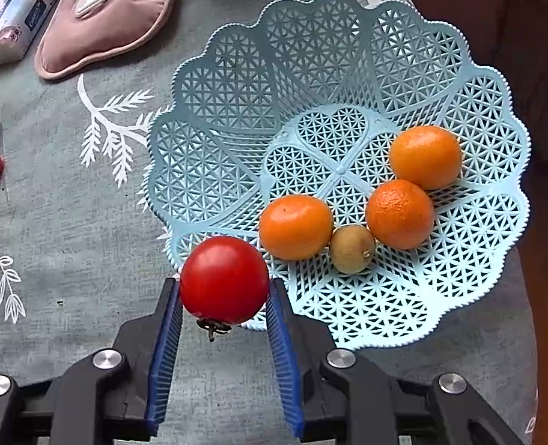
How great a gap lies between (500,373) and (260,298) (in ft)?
0.545

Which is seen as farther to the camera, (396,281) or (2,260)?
(2,260)

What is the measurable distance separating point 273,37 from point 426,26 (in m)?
0.105

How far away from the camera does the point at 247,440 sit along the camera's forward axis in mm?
189

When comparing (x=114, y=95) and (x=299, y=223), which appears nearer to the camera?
(x=299, y=223)

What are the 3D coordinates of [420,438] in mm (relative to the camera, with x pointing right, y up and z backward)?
(36, -51, -72)

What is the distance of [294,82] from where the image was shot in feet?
0.812

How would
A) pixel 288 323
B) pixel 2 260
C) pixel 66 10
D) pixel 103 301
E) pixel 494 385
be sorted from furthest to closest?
1. pixel 66 10
2. pixel 2 260
3. pixel 103 301
4. pixel 494 385
5. pixel 288 323

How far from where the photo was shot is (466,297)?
0.155m

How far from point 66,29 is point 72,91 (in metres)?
0.078

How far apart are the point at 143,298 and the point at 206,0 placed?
27.9cm

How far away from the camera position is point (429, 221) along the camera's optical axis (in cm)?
18.8

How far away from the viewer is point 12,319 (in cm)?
24.4

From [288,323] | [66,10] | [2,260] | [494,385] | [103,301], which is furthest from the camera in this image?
[66,10]

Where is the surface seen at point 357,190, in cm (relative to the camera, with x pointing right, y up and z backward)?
(5.3, 1.9, -22.8)

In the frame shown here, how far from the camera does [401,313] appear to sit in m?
0.174

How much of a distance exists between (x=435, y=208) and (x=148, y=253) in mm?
188

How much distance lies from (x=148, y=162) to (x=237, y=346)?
0.149m

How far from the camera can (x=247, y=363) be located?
0.209 meters

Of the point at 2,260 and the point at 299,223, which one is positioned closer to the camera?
the point at 299,223

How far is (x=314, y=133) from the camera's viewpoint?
24.3 cm

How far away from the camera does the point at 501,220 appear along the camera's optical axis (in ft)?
0.558

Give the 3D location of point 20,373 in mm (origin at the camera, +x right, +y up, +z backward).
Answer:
(-196, -127, -227)
